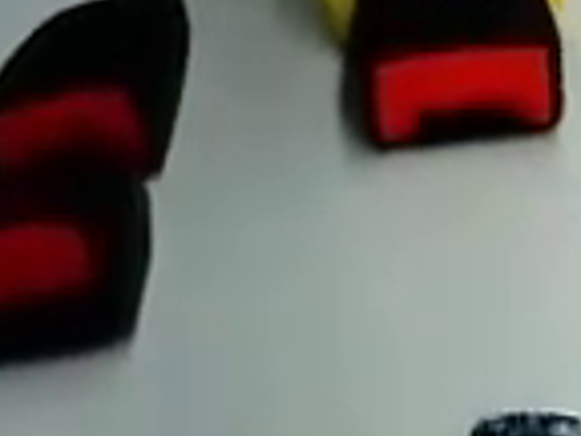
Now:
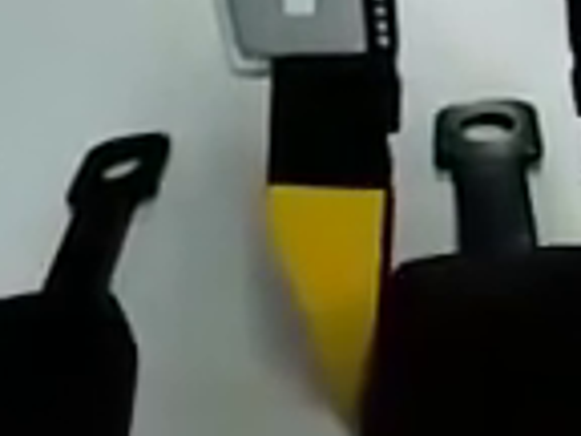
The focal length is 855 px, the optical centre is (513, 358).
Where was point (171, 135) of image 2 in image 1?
out of view
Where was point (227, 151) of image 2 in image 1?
out of view
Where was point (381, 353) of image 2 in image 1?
out of view
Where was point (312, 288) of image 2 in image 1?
out of view
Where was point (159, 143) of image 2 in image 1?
out of view
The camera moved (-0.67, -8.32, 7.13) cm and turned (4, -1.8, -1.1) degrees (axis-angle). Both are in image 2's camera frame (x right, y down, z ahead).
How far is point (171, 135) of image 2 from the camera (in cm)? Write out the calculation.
Match in image 1: out of view, so can't triangulate
Depth by eye ≈ 24.0 cm
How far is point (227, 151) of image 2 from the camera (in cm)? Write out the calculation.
Match in image 1: out of view, so can't triangulate
Depth by eye ≈ 23.2 cm
